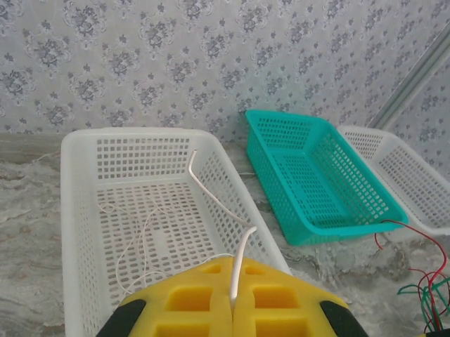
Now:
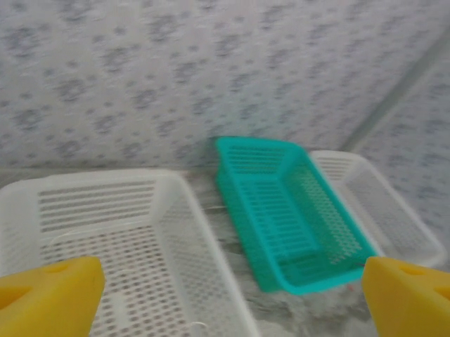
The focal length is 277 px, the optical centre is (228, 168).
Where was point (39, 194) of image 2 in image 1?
[97, 142]
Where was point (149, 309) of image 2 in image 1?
[185, 245]
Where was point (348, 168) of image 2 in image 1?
[378, 145]
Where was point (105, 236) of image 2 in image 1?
[148, 187]
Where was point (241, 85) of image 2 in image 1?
[267, 58]
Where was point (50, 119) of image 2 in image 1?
[104, 90]
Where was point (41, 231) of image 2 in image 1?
[98, 177]
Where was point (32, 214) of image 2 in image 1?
[91, 160]
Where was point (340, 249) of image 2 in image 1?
[368, 213]
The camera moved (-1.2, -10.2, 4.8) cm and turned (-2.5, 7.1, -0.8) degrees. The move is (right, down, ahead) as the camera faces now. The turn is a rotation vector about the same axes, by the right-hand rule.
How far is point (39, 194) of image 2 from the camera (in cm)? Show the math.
In image 1: (97, 142)
Lens distortion: small
With the camera's turn undone = (97, 142) rotated by (2.5, -7.1, 0.8) degrees = (52, 125)
Parallax in y = 125 - 194 = -69 px
Pixels from centre = 125 - 168 = -43 px
Depth = (focal length × move down - pixels from centre × move ahead) / parallax = (277 × (-10.2) - (-43) × 4.8) / (-69) = (-2825.4 - (-206.4)) / (-69) = -2619 / (-69) = 38.0 cm
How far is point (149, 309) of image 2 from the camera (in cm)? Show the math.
In image 1: (185, 245)
Lens distortion: small
With the camera's turn undone = (185, 245) rotated by (2.5, -7.1, 0.8) degrees = (149, 233)
Parallax in y = 233 - 309 = -76 px
Pixels from centre = 233 - 168 = 65 px
Depth = (focal length × move down - pixels from centre × move ahead) / parallax = (277 × (-10.2) - 65 × 4.8) / (-76) = (-2825.4 - 312) / (-76) = -3137.4 / (-76) = 41.3 cm
